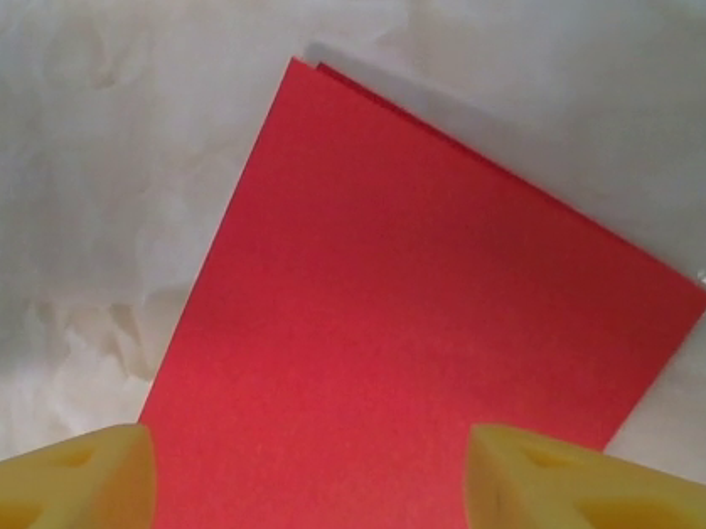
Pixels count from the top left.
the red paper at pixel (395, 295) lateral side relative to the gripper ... right
